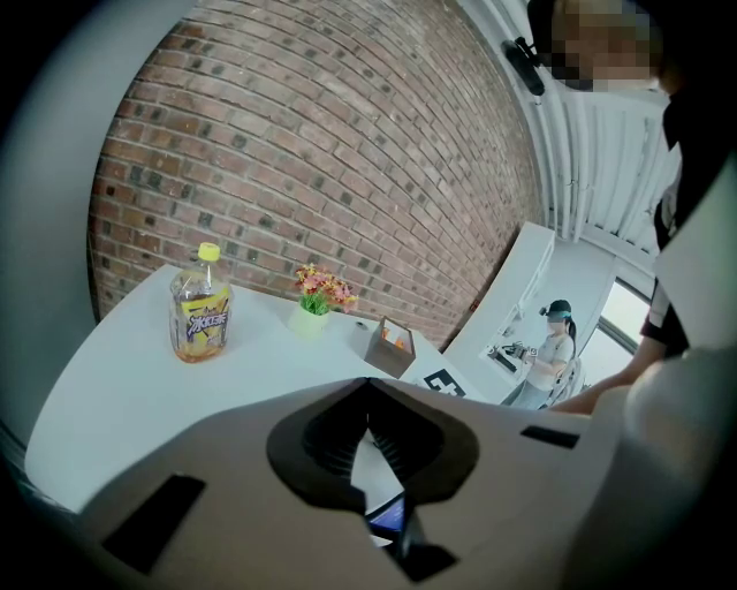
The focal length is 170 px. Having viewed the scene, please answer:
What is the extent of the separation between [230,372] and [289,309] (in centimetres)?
31.5

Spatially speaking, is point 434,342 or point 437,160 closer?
point 437,160

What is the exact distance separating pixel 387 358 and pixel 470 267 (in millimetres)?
951

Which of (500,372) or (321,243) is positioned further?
(500,372)

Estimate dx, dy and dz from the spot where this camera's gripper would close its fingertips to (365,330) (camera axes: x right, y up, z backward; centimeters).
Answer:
(-1.9, -9.8, -59.9)

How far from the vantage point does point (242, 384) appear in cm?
25.1

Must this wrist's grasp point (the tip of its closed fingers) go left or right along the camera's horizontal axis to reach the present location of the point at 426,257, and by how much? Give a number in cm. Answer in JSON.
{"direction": "right", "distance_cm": 28.8}

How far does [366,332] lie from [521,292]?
4.072 feet

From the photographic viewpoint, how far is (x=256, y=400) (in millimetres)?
241

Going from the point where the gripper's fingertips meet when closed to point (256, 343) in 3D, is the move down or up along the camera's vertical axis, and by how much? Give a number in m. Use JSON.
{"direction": "down", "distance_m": 0.063}

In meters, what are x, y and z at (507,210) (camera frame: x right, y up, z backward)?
(1.024, 0.616, -1.007)

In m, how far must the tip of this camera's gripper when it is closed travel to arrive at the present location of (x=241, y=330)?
0.401

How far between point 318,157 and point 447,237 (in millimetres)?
713

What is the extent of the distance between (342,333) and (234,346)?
1.141 feet

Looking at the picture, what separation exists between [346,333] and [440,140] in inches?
34.79

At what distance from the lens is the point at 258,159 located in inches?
14.47

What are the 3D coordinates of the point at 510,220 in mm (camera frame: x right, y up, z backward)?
(1133, 582, -1095)

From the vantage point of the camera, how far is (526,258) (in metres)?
1.072

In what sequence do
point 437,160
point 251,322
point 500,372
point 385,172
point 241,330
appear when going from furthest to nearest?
point 500,372
point 437,160
point 385,172
point 251,322
point 241,330

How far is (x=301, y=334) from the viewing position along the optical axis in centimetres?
45.7

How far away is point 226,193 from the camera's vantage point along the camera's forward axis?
370mm

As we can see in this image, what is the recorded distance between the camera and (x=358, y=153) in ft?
1.574

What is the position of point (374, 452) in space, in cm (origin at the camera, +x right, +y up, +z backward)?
(1.2, -29.9, -26.0)

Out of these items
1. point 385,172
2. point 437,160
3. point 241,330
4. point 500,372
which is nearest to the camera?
point 241,330

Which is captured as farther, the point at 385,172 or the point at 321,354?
the point at 385,172

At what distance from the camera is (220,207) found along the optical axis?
380mm

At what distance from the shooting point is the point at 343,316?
2.371ft
